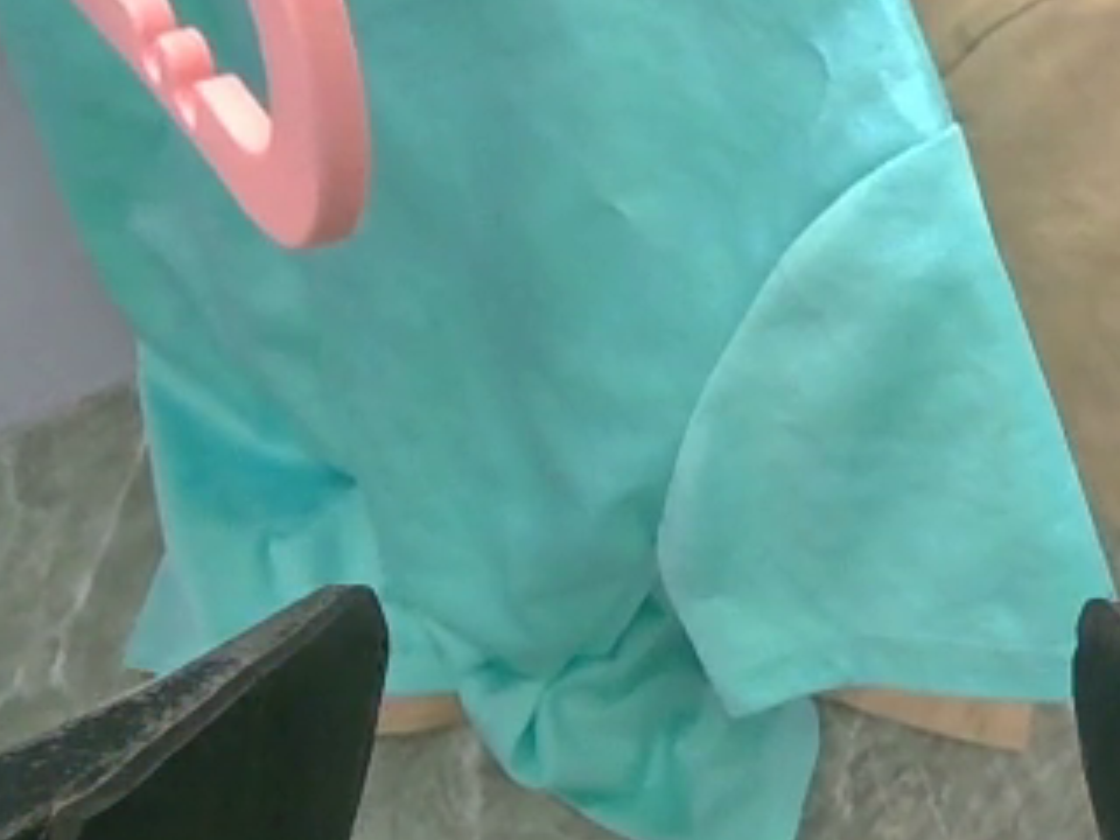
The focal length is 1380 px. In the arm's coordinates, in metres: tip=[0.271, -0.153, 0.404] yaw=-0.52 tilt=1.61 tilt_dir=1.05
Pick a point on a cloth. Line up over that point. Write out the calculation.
Cloth: at (659, 400)
Where the gripper would land: below the picture
Error right in the picture ≈ -0.018 m
Error up in the picture ≈ 0.184 m
Picture right, in the arm's axes = (cos(yaw), sin(yaw)) = (cos(-0.52), sin(-0.52)) = (0.868, -0.497)
Picture up, in the arm's axes = (-sin(yaw), cos(yaw)) = (0.497, 0.868)
Move = error right × picture right + error up × picture up = -0.018 × (0.868, -0.497) + 0.184 × (0.497, 0.868) = (0.076, 0.169) m
Target = tip + move = (0.271, -0.153) + (0.076, 0.169) = (0.347, 0.016) m
Length of the move = √(0.076² + 0.169²) = 0.185 m
Lined up before the move (within 0.02 m)? 0.185 ≥ 0.02, so no
